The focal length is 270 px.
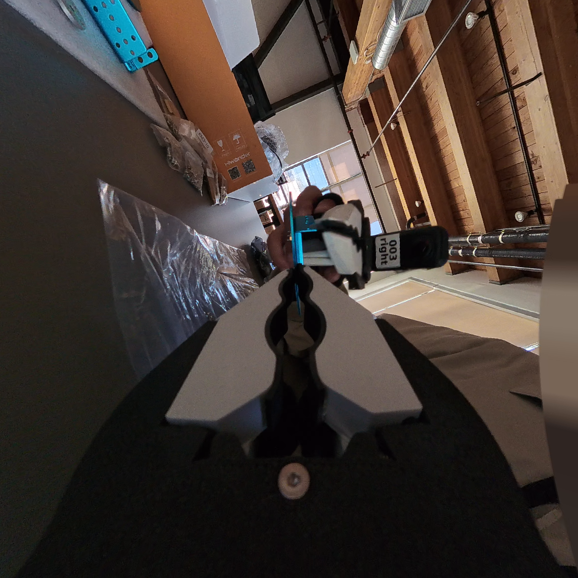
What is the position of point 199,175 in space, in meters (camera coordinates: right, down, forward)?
(-0.104, -0.133, 0.323)

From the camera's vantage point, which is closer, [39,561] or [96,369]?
[39,561]

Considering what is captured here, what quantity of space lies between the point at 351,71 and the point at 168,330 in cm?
616.6

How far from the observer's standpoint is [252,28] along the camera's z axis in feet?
2.084

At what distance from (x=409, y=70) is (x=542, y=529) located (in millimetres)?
5735

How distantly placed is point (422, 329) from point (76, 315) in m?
0.432

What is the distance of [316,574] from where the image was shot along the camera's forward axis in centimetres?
3.8

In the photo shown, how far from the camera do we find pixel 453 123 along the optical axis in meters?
3.323

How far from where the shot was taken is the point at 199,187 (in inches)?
12.58

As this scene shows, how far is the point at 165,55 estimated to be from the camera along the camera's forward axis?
0.381m

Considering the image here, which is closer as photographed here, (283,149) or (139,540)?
(139,540)

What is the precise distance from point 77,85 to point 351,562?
251mm

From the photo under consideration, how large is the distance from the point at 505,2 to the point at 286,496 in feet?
12.264

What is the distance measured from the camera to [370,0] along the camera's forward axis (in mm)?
3464

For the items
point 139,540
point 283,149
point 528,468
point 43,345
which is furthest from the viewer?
point 283,149

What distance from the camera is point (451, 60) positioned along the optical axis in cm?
317.9

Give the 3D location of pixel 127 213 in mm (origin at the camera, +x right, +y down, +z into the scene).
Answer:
(-79, -37, 136)

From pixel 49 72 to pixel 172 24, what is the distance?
12.74 inches

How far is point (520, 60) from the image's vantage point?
7.460 ft

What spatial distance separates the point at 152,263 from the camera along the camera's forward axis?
0.505 feet

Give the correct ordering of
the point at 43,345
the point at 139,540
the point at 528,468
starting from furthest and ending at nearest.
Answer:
the point at 528,468, the point at 43,345, the point at 139,540

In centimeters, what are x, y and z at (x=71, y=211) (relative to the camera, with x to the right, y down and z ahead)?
(-9.8, -3.5, 12.7)

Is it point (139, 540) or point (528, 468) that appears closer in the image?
point (139, 540)
